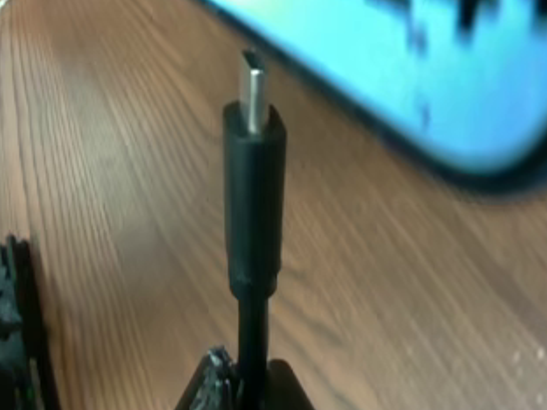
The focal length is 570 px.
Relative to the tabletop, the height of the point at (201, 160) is 0.0 centimetres.
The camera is 29.9 centimetres above the tabletop.
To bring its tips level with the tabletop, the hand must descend 21.4 centimetres.
